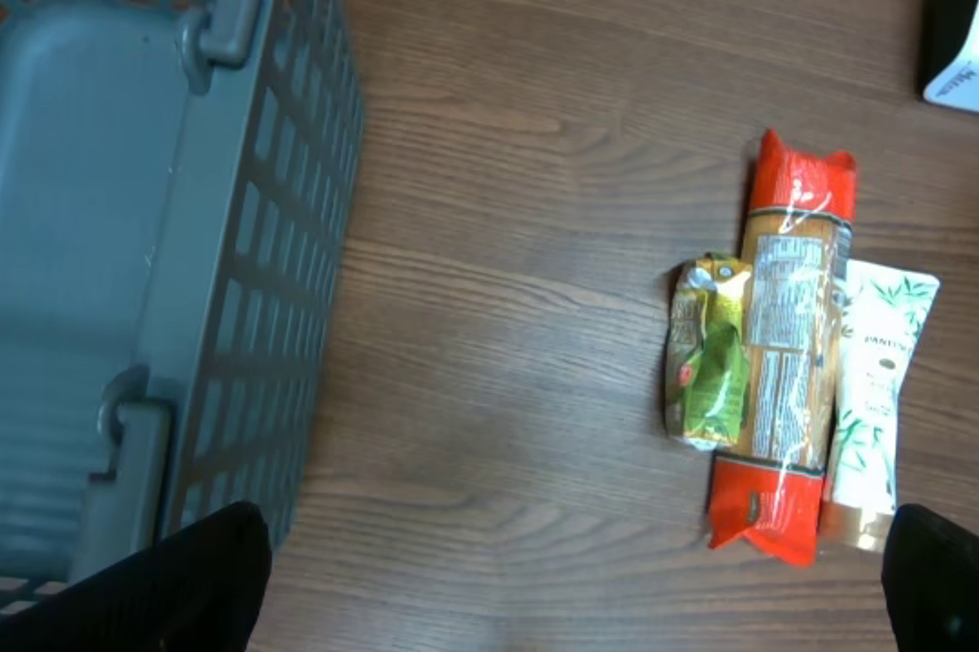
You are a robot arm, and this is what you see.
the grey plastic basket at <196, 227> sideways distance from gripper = Left: 11.6 cm.
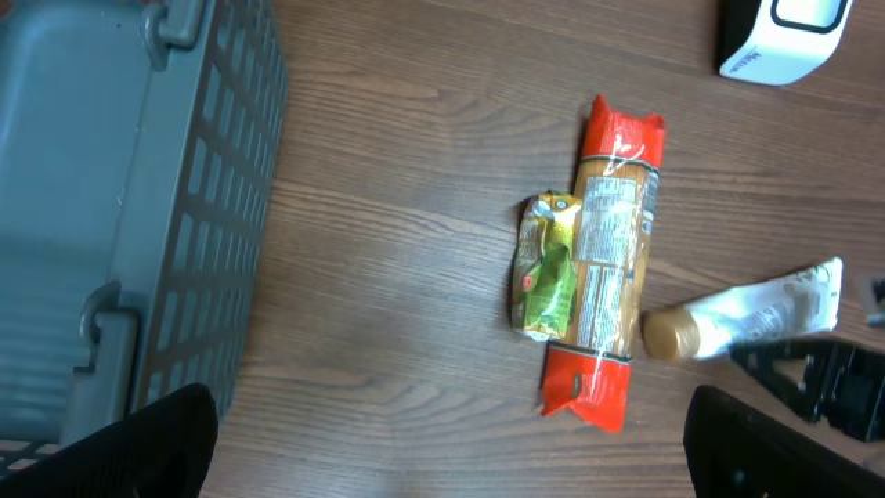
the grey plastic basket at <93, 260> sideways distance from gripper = Left: 31.3 cm.
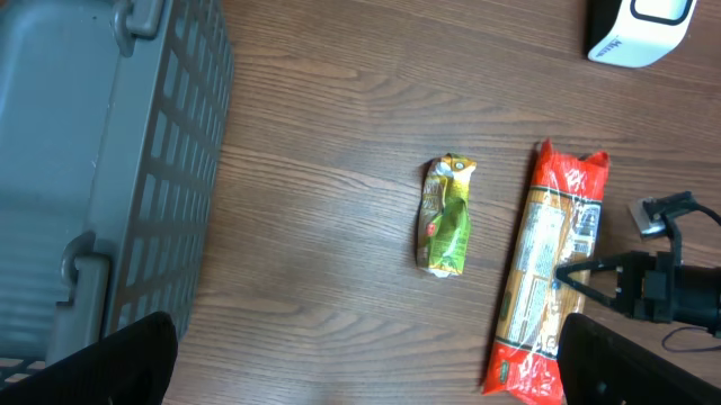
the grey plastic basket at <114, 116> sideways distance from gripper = Left: 12.1 cm.
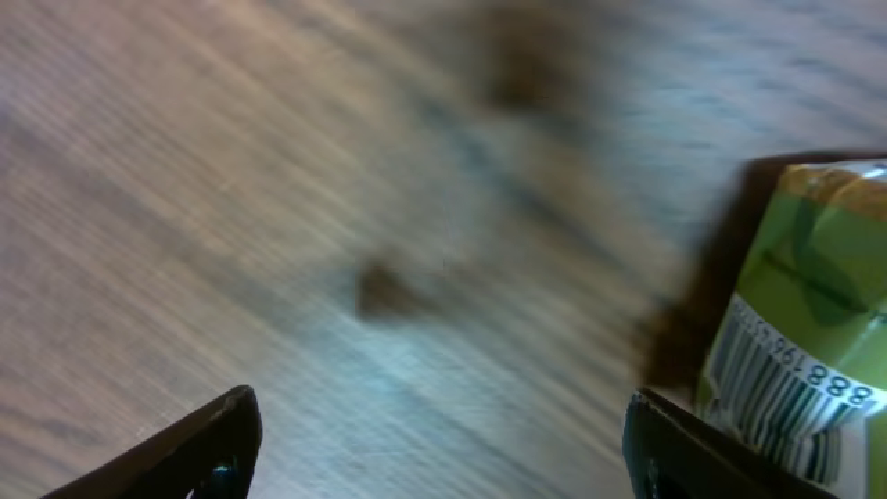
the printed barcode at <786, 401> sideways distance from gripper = Right: 5.8 cm.
